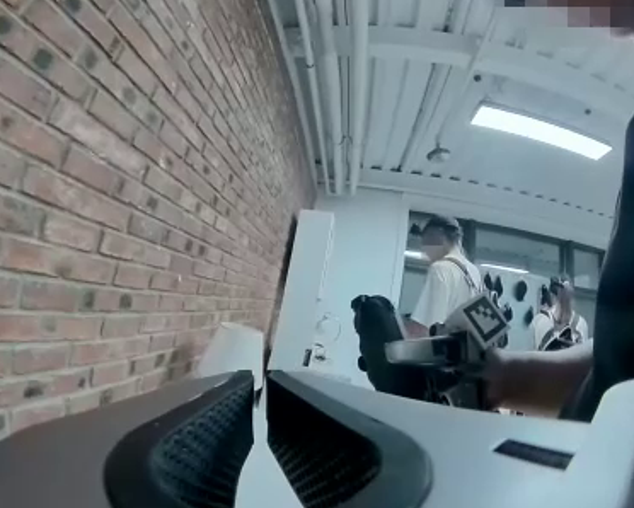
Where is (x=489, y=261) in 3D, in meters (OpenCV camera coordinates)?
(2.441, 0.125, 3.467)

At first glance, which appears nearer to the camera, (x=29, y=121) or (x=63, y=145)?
(x=29, y=121)

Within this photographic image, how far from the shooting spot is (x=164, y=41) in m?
0.424

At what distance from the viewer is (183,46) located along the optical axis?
0.493 meters

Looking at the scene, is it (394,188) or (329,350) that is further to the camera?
(394,188)

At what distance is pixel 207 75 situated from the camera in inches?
24.62

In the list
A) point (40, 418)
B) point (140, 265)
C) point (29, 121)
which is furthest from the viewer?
point (140, 265)

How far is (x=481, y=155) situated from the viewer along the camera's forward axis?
269.6 cm

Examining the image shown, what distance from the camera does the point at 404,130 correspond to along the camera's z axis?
2497 millimetres

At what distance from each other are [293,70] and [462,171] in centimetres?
253.6

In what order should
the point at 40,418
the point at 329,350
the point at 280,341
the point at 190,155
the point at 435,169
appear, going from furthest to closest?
the point at 435,169 > the point at 329,350 > the point at 280,341 > the point at 190,155 > the point at 40,418

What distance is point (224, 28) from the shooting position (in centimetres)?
65.1

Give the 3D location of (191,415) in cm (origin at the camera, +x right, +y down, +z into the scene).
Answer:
(-3.9, 5.5, 7.1)

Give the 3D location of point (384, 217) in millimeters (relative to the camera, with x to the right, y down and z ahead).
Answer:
(841, -447, 3224)

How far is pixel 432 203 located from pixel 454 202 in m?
0.289

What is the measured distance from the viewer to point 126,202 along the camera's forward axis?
43.9 cm

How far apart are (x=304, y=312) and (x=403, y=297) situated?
1838 mm

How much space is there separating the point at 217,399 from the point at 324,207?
10.484 feet

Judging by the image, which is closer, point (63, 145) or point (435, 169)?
point (63, 145)

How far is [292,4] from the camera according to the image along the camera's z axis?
1.155 metres

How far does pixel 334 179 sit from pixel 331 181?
0.496 feet

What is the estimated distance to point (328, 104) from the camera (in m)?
1.729

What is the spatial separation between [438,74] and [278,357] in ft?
8.121
